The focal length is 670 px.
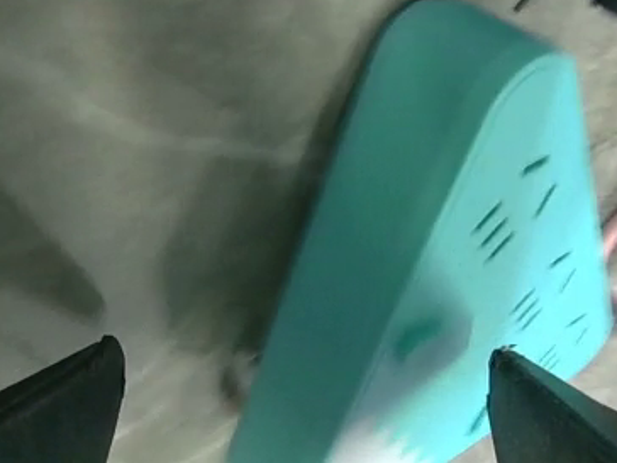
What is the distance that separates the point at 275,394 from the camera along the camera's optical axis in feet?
0.52

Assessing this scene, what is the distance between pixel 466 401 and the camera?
17.4cm

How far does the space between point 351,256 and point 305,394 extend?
36mm

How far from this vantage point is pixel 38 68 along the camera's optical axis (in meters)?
0.11

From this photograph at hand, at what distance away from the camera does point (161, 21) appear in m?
0.11

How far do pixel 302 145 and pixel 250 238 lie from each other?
2.6cm

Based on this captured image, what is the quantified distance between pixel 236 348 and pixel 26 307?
6.0cm

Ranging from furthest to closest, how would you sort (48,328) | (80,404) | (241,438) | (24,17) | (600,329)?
1. (600,329)
2. (241,438)
3. (48,328)
4. (80,404)
5. (24,17)

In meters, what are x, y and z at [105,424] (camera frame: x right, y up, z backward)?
(-0.042, -0.041, -0.138)

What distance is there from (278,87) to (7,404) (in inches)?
2.91

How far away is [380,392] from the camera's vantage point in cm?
14.3

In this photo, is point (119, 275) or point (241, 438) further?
point (241, 438)

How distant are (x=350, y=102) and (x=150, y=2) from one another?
4.8 centimetres

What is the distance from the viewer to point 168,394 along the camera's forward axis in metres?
0.18

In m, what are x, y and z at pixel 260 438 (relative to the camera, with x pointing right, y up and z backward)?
(-0.012, -0.052, -0.163)

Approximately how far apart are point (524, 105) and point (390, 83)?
0.98 inches

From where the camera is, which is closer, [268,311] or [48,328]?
[48,328]

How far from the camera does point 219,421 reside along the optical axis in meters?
0.20

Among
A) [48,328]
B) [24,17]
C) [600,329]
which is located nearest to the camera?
[24,17]

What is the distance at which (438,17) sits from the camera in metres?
0.12

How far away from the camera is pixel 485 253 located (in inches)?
5.38

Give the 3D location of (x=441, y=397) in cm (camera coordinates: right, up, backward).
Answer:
(3.3, -4.2, -16.3)
